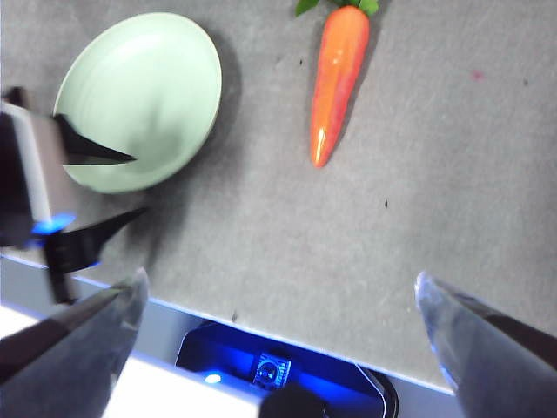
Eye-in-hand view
The off-center distance of the carrot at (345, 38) from the gripper centerline is 52 millimeters to the right.
The off-center distance of the green plate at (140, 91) from the gripper centerline is 157 millimeters to the left.
Seen from the hand camera, aiming at the carrot calls for a shift up.
Moving straight along its axis, the tool tip reaches the level of the green plate after 332 millimeters.
The along-axis distance from the fingertips to the carrot works out to 250 millimeters.
